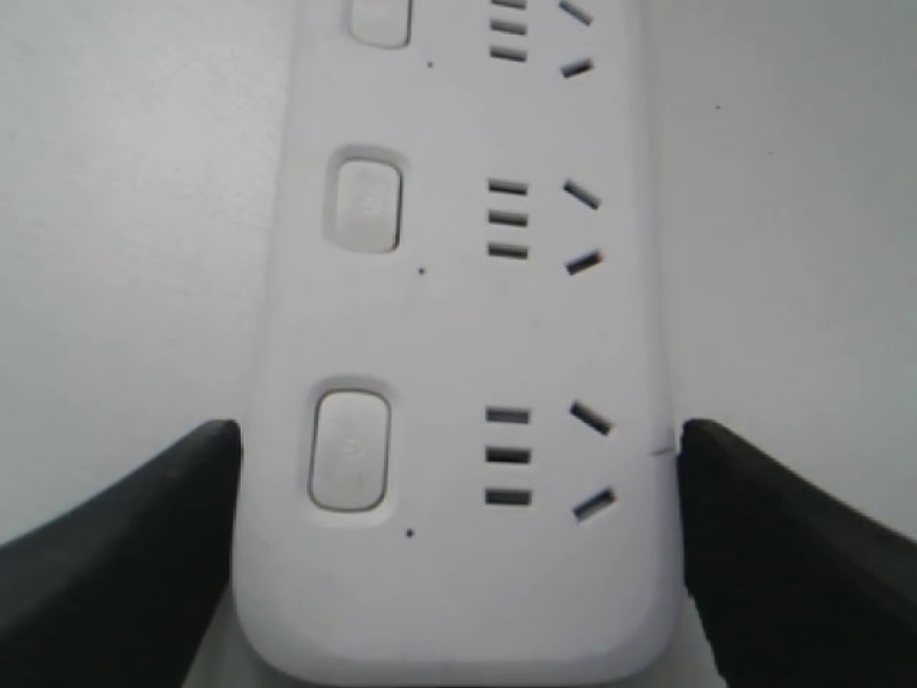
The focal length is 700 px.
What is the separation between the fingertips and the power strip located at column 460, row 498? Roughly is fine. Spell it out.
Answer:
One centimetre
